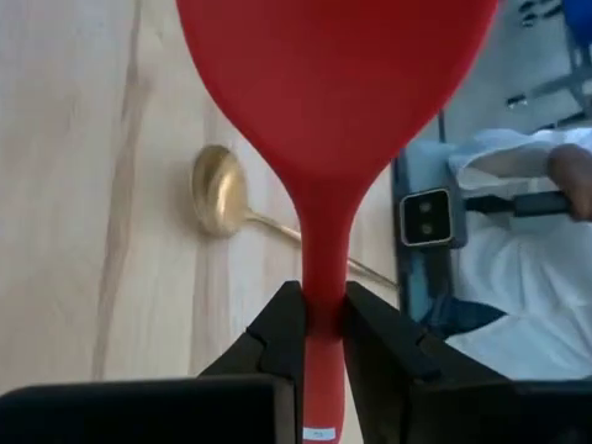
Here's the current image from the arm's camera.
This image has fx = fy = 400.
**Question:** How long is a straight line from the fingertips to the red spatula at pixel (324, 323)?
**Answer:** Around 1.6 cm, I'd say.

